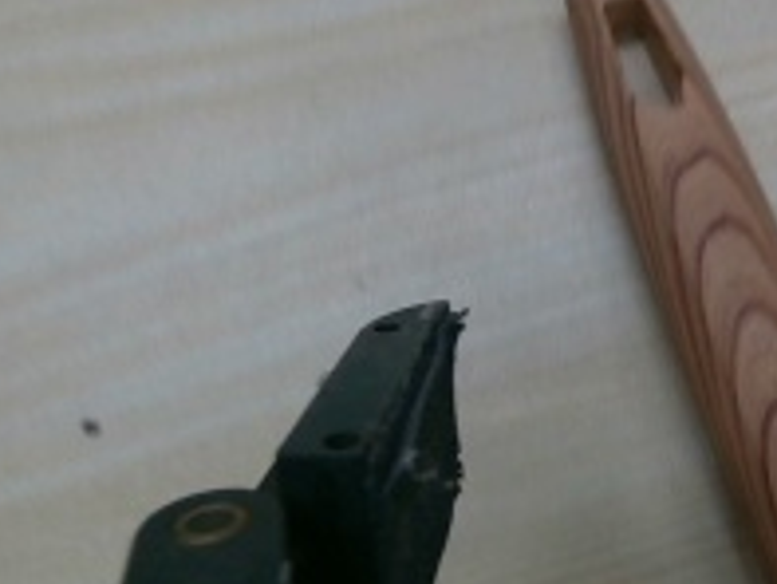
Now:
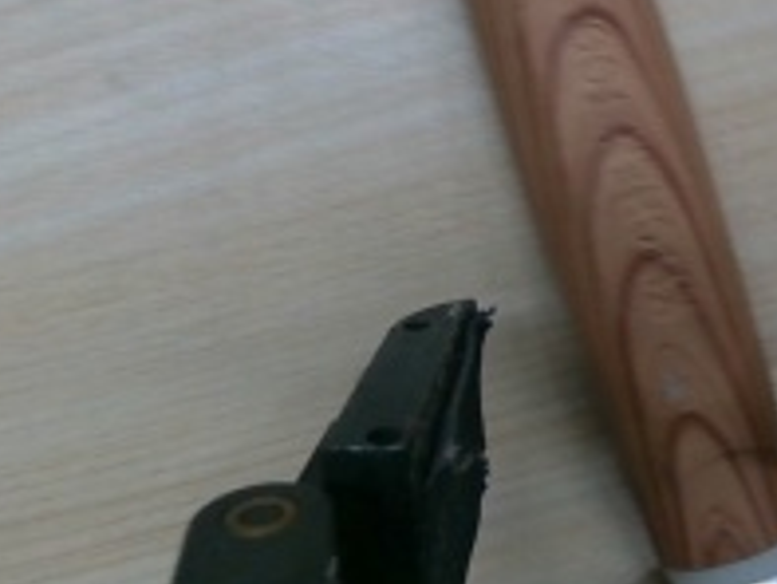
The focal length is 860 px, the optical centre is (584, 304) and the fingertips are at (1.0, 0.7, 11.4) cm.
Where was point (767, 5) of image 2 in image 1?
out of view
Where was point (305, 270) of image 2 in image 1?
[500, 430]
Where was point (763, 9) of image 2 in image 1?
out of view
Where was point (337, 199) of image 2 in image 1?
[526, 371]
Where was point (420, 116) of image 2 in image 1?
[591, 304]
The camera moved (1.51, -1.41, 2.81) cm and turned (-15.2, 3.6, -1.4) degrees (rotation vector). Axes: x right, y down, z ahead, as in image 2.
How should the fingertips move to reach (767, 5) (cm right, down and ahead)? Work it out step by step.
Same point in image 1: out of view, so can't triangulate
Estimated depth ≈ 12.3 cm
Right of the camera = (x - centre x) × depth / focal length = (767 - 584) × 12.3 / 860 = 2.6 cm
Down from the camera = (y - centre y) × depth / focal length = (5 - 304) × 12.3 / 860 = -4.3 cm
Offset = (right, down, depth) - fingertips = (2.6, -4.3, 12.3) - (1.0, 0.7, 11.4) = (1.6, -5.0, 0.9) cm
Would the fingertips close on that exact spot? no
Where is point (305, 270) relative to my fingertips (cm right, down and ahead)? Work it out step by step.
Same point in image 1: (500, 430)
Lens distortion: small
With the camera's turn undone = (500, 430) rotated by (15.2, -3.6, 1.4) degrees = (445, 198)
Shift in x = 445 - 305 = 140 px
Pixels from centre = 445 - 584 = -139 px
Depth = (focal length × move right - pixels from centre × move ahead) / shift = (860 × 1.51 - (-139) × 2.81) / 140 = (1298.6 - (-390.59)) / 140 = 1689.19 / 140 = 12.1 cm
Right of the camera = (x - centre x) × depth / focal length = (305 - 584) × 12.1 / 860 = -3.9 cm
Down from the camera = (y - centre y) × depth / focal length = (270 - 304) × 12.1 / 860 = -0.5 cm
Offset = (right, down, depth) - fingertips = (-3.9, -0.5, 12.1) - (1.0, 0.7, 11.4) = (-4.9, -1.2, 0.7) cm
Would the fingertips close on that exact spot? maybe
